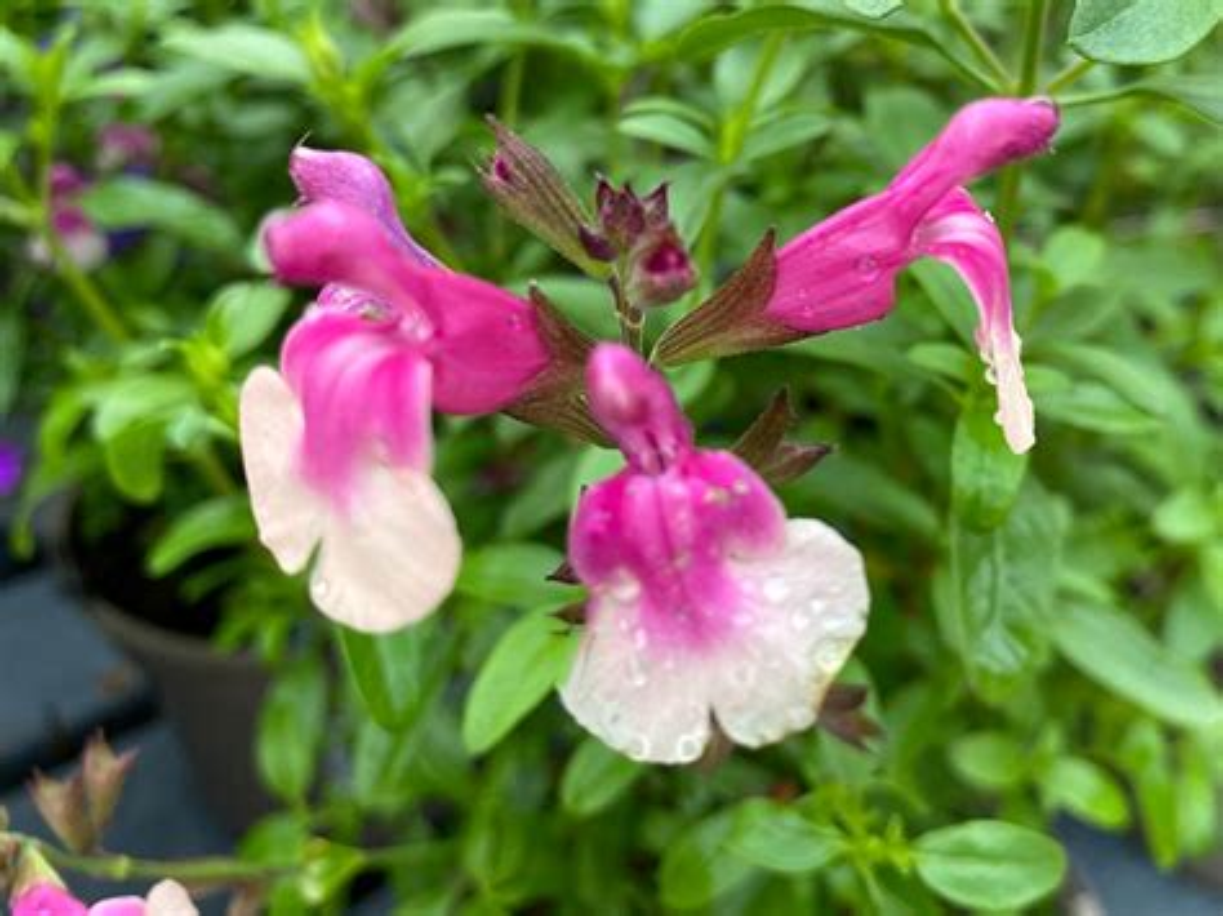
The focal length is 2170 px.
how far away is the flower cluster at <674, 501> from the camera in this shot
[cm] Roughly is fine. Maybe 16 centimetres.
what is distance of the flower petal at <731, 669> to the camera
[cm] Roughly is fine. The flower petal at <731, 669> sits about 16 centimetres away.
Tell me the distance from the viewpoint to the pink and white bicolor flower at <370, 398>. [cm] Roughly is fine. Maybe 16 centimetres.
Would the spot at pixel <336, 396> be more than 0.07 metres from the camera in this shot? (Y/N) Y
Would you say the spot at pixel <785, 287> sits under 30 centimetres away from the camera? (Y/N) Y
